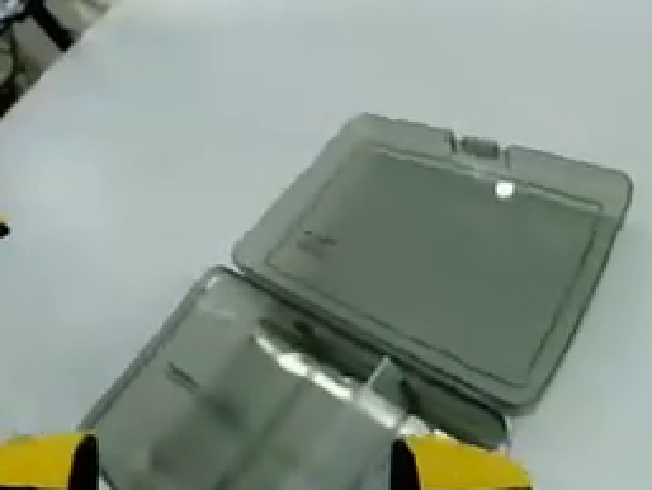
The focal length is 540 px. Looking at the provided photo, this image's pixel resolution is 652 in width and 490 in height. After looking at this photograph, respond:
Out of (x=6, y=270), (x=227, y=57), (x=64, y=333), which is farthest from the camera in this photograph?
(x=227, y=57)

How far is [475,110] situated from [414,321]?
155mm

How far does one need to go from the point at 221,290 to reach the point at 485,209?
0.439ft

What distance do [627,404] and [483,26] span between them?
27.8cm

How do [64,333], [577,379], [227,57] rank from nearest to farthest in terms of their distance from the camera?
[577,379] → [64,333] → [227,57]

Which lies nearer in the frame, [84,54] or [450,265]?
[450,265]

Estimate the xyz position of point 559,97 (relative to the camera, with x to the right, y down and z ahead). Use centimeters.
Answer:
(14.3, -8.4, 29.3)

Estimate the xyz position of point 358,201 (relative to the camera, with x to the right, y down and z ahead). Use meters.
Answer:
(0.017, -0.022, 0.279)

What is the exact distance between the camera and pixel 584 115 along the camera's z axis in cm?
27.9

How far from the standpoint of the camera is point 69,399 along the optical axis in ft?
1.012

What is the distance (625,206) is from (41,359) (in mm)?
372

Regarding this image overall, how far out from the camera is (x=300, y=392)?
254 millimetres

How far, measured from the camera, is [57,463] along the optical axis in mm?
80

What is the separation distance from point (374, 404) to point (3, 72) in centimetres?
395.2

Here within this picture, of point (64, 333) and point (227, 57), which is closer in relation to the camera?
point (64, 333)

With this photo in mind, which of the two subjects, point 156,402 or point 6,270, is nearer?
point 156,402

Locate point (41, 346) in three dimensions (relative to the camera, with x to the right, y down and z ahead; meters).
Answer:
(-0.205, 0.078, 0.349)

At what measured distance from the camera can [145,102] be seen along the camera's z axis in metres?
0.498

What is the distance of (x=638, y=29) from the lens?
295 millimetres

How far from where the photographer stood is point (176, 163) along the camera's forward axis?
16.18 inches

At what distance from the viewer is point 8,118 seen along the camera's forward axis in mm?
677

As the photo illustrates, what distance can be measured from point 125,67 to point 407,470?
0.602 metres

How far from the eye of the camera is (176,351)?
10.01 inches
